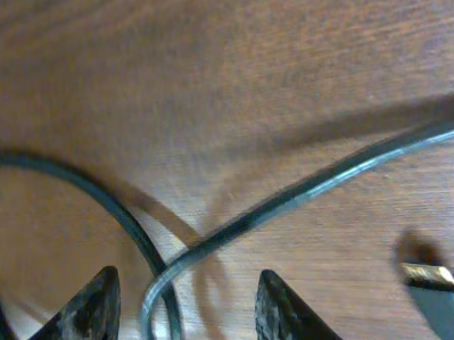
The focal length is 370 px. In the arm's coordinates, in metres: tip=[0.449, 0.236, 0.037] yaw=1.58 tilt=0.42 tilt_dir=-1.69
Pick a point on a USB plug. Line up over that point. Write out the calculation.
USB plug: pixel (444, 303)
Spot straight below the gripper: (236, 213)
Error right in the picture ≈ 0.067 m
Error up in the picture ≈ -0.016 m
Picture right, in the arm's axes = (cos(yaw), sin(yaw)) = (cos(1.58), sin(1.58)) = (-0.009, 1.000)
Picture up, in the arm's axes = (-sin(yaw), cos(yaw)) = (-1.000, -0.009)
Move = error right × picture right + error up × picture up = 0.067 × (-0.009, 1.000) + (-0.016) × (-1.000, -0.009) = (0.015, 0.067) m
Target = tip + move = (0.449, 0.236) + (0.015, 0.067) = (0.464, 0.303) m
Length of the move = √(0.015² + 0.067²) = 0.069 m
Lined up to begin with (within 0.02 m)? 0.069 ≥ 0.02, so no
